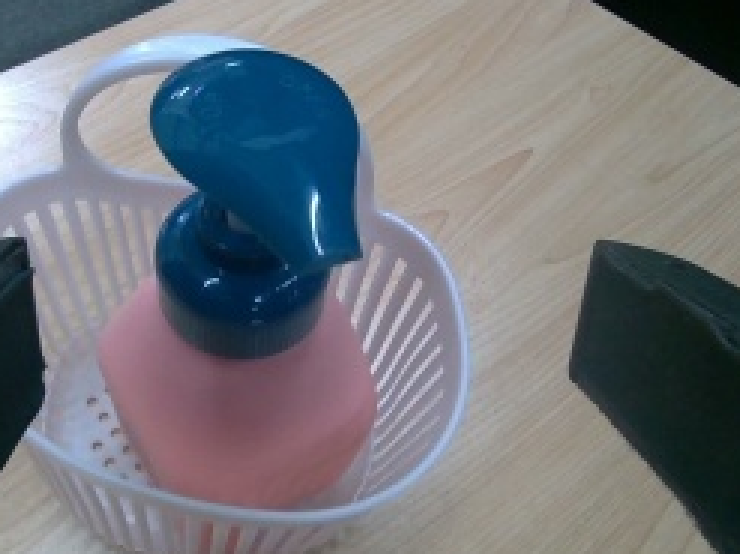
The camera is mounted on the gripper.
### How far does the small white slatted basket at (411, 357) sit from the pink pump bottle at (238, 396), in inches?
approximately 2.8 inches

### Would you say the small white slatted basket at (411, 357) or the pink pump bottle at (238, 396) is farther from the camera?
the small white slatted basket

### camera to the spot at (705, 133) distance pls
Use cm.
approximately 39.7 centimeters

